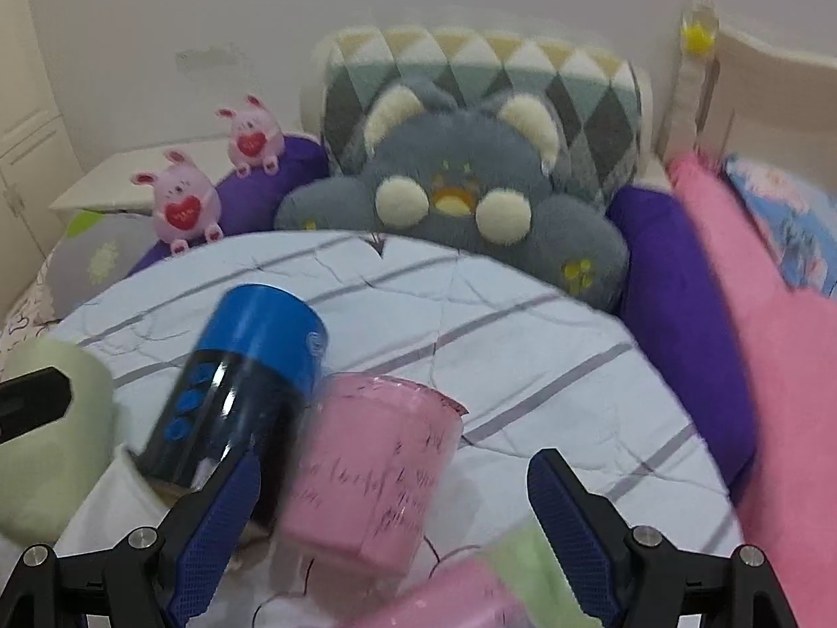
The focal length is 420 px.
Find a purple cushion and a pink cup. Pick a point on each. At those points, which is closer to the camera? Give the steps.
Purple cushion: at (672, 306), depth ≈ 45.0 cm
Pink cup: at (379, 445), depth ≈ 14.1 cm
Depths: 14.1 < 45.0
Closer to the camera: pink cup
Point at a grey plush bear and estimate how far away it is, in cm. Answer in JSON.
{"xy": [479, 179], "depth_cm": 64.7}
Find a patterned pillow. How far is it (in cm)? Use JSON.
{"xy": [591, 86], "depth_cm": 61.9}
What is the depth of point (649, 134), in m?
0.636
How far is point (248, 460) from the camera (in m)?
0.110
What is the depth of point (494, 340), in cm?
24.0
